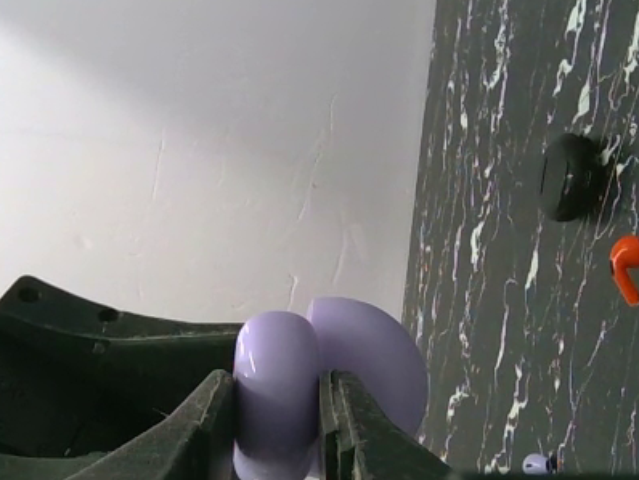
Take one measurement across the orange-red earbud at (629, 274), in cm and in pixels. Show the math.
Physical size ≈ 3.1 cm
Opposite edges: (629, 236), (629, 304)
Size in pixels = 304 - 236 = 68 px
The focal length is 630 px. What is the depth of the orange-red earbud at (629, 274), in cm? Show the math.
Depth = focal length × physical size / size in pixels = 630 × 3.1 / 68 = 28.7 cm
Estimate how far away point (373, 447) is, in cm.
9.3
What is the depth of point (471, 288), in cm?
54.3
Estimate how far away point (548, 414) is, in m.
0.379
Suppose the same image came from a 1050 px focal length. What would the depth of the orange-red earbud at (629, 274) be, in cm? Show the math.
Depth = focal length × physical size / size in pixels = 1050 × 3.1 / 68 = 47.9 cm
